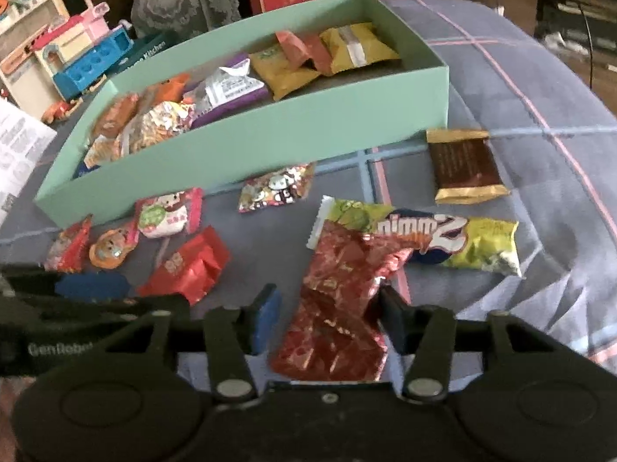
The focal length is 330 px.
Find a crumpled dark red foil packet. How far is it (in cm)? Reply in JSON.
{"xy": [337, 306], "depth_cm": 13.5}
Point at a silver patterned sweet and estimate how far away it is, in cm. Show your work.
Pixel: (277, 188)
Opposite edges: (272, 172), (280, 206)
Size in the image = √((280 − 272)² + (206 − 172)²) = 35 px
Real size ≈ 2.5 cm
Distance = focal length × real size / size in the image = 330 × 2.5 / 35 = 23.6 cm
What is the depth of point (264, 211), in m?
0.224
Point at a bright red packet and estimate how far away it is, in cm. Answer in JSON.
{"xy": [188, 267], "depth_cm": 18.3}
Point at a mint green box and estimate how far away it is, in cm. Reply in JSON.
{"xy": [271, 145], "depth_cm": 22.6}
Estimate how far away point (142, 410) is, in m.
0.043
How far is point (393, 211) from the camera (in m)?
0.182
